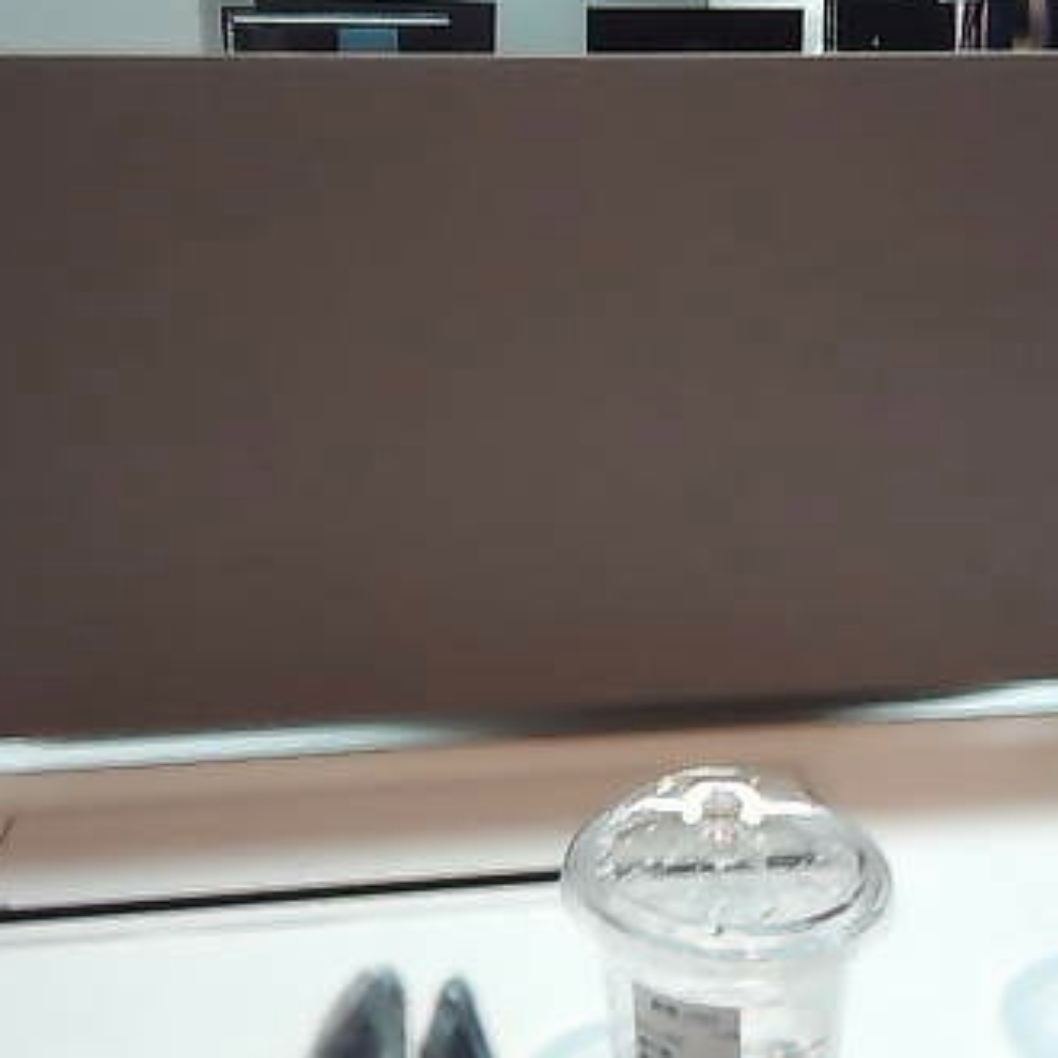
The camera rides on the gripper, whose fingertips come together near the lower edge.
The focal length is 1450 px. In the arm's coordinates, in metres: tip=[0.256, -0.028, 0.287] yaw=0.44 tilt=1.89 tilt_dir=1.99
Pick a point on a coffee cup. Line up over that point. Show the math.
Coffee cup: pixel (722, 992)
Going straight down, the gripper lands: below the image
Offset right in the image ≈ 0.051 m
Offset up in the image ≈ 0.283 m
Image right, in the arm's axes = (cos(yaw), sin(yaw)) = (cos(0.44), sin(0.44)) = (0.905, 0.426)
Image up, in the arm's axes = (-sin(yaw), cos(yaw)) = (-0.426, 0.905)
Move = offset right · image right + offset up · image up = 0.051 · (0.905, 0.426) + 0.283 · (-0.426, 0.905) = (-0.074, 0.278) m
New position = tip + move = (0.256, -0.028) + (-0.074, 0.278) = (0.182, 0.250) m
Distance to move = √((-0.074)² + 0.278²) = 0.288 m
Lined up before moving (within 0.02 m)? 0.288 ≥ 0.02, so no
